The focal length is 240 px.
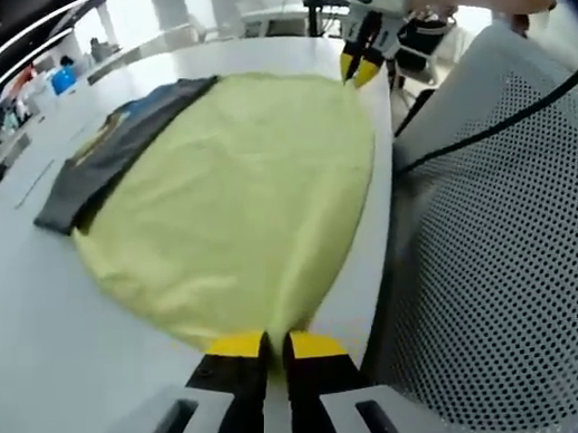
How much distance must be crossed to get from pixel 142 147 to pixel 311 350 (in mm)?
270

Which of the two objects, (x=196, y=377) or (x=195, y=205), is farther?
(x=195, y=205)

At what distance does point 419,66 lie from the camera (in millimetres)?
1258

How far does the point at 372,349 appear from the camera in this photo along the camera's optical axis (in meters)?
0.121

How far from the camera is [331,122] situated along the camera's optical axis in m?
0.229

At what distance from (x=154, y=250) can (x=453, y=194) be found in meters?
0.206

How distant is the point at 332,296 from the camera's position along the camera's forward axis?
12.8 cm

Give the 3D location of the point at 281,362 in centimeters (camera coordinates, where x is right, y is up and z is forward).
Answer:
(-0.3, -7.4, 10.4)

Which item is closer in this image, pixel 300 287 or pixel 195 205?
pixel 300 287

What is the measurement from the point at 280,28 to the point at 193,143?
8.560ft

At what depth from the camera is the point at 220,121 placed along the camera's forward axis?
244mm

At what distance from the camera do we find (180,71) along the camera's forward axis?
0.418 meters

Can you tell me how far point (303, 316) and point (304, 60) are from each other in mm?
422

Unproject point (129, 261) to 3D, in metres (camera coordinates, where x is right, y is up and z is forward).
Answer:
(-0.116, -0.032, 0.142)

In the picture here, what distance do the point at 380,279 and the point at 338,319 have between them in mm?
36

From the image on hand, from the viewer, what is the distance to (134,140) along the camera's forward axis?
0.241m

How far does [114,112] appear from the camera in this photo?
12.36 inches

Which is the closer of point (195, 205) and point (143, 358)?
point (143, 358)

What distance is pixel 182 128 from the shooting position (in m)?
0.244

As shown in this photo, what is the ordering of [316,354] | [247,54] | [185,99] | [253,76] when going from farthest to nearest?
1. [247,54]
2. [253,76]
3. [185,99]
4. [316,354]

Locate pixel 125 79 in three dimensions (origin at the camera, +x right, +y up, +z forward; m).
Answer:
(-0.494, 0.441, 0.515)

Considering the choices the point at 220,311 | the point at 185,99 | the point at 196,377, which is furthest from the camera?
the point at 185,99

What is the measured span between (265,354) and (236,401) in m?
0.042
